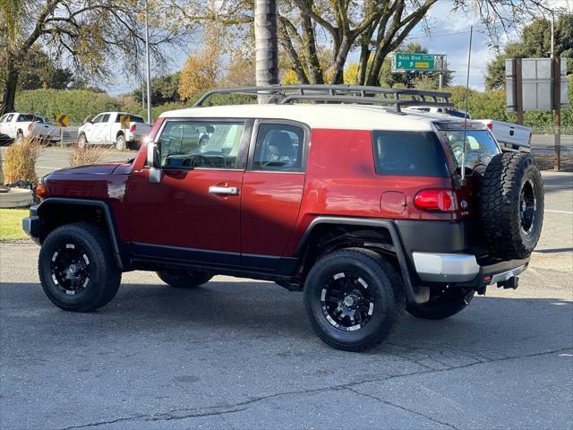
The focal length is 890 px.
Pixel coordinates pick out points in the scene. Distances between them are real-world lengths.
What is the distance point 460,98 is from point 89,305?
142ft

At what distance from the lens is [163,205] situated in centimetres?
752

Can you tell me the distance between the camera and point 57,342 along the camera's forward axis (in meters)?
6.93

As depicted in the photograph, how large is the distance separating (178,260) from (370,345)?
6.07 feet

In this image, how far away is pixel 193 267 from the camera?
7.47 m

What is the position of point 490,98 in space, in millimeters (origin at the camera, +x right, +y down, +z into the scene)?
(11597, -6601, 50469)

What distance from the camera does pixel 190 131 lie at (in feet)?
24.9

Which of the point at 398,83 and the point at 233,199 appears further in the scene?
the point at 398,83

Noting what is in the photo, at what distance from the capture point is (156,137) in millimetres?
7691

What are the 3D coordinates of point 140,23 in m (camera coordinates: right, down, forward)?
(-5.20, -6.79, 31.48)

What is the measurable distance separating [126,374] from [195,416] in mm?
1012

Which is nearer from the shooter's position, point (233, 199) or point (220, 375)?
point (220, 375)

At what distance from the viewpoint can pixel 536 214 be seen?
7098 mm

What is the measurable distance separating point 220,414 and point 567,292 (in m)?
5.70

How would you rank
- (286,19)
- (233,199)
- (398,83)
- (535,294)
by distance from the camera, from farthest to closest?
(398,83), (286,19), (535,294), (233,199)

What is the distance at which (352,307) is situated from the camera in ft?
22.3

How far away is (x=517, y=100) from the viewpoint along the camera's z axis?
1524 centimetres

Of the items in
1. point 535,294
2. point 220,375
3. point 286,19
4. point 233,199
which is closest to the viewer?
point 220,375

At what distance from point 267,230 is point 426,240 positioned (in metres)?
1.33

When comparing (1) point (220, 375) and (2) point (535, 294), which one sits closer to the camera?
(1) point (220, 375)

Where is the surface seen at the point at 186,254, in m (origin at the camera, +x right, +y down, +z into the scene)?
(-0.84, 0.33, 7.45)

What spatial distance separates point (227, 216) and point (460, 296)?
207 centimetres

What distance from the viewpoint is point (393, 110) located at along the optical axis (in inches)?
280
